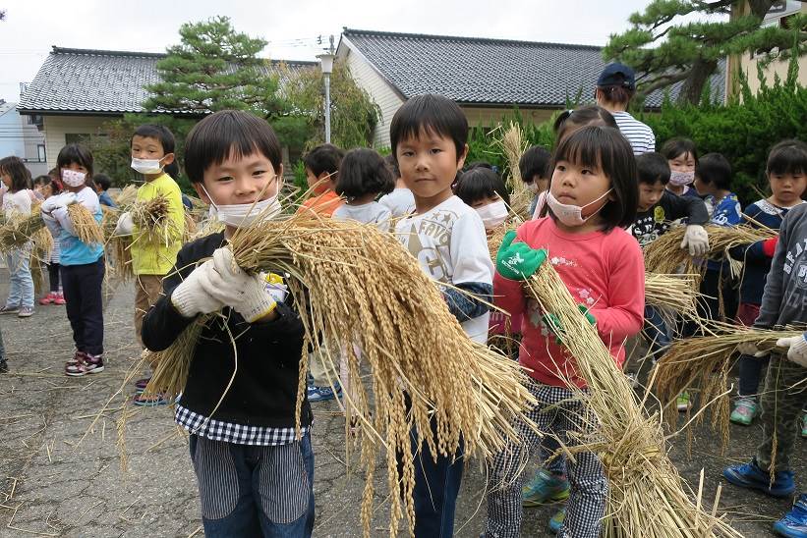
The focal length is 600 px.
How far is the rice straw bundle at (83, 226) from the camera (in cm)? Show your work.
Endpoints: (80, 204), (92, 245)
Physical span ≈ 30.1 cm
Span in pixels = √((92 - 80)² + (245 - 204)²) = 43 px
Depth = focal length · physical span / span in pixels = 600 · 30.1 / 43 = 420.0 cm
